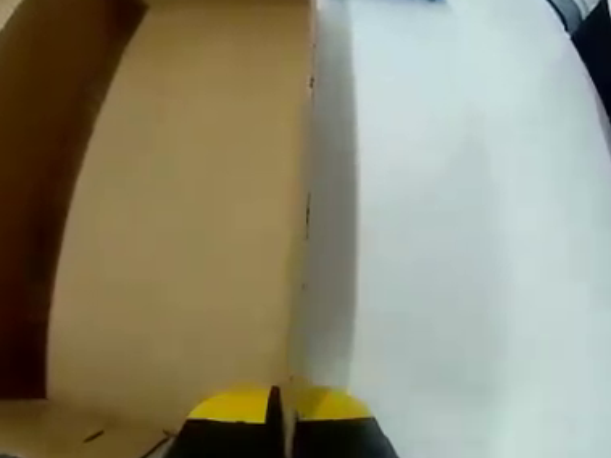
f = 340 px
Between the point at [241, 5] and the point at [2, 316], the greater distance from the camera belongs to the point at [241, 5].
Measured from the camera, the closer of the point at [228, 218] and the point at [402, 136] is the point at [228, 218].
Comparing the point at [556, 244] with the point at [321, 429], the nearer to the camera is the point at [321, 429].
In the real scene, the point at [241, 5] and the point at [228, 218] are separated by 16 centimeters, point to point.
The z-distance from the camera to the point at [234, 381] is 13 centimeters.
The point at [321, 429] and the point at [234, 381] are 7 centimeters apart.
